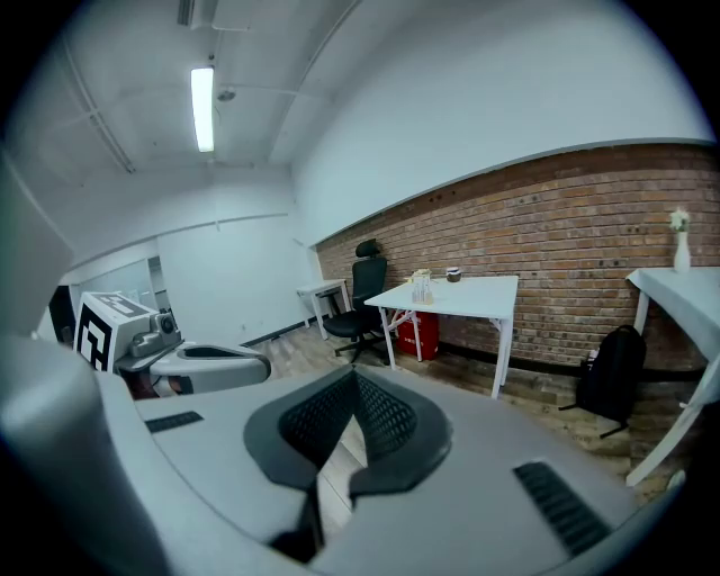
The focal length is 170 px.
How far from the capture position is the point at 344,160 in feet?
5.550

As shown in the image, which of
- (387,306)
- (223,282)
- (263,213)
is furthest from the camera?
(263,213)

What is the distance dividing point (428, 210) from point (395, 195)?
308mm

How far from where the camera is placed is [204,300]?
2.115m

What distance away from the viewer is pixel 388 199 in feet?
4.642

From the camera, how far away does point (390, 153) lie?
1.242m

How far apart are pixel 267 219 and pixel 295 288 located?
1.338 metres

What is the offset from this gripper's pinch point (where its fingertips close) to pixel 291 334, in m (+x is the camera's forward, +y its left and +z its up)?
(2.640, 1.145, -0.807)

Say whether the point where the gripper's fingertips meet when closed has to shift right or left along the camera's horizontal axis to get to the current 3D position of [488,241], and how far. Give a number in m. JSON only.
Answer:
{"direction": "right", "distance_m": 0.901}

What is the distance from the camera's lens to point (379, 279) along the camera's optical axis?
5.490ft

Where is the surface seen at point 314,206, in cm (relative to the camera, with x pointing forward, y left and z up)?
(249.5, 70.2, 123.2)

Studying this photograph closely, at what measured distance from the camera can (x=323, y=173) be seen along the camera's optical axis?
208.2cm

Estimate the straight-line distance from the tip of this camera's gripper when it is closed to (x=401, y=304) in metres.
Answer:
0.815

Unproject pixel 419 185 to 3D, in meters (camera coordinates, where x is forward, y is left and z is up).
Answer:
(1.152, -0.457, 0.760)

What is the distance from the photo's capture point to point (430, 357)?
4.721 feet

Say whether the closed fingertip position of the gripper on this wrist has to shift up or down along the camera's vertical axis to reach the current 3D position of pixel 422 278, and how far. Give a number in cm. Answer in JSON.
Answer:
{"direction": "up", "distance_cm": 8.3}

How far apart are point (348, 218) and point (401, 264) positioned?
2.750 ft

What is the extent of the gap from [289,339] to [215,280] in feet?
5.022

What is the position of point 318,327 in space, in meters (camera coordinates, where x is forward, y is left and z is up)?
(2.833, 0.690, -0.746)

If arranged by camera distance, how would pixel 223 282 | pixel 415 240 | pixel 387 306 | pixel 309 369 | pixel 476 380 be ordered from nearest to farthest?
pixel 387 306 → pixel 476 380 → pixel 415 240 → pixel 309 369 → pixel 223 282

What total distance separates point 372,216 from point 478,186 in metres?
1.095

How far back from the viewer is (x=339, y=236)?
7.955ft

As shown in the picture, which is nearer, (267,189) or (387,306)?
(387,306)

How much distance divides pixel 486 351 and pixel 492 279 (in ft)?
2.268

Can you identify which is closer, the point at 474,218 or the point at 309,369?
the point at 474,218

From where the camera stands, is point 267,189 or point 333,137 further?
point 267,189

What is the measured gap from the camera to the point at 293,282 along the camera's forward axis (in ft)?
9.727
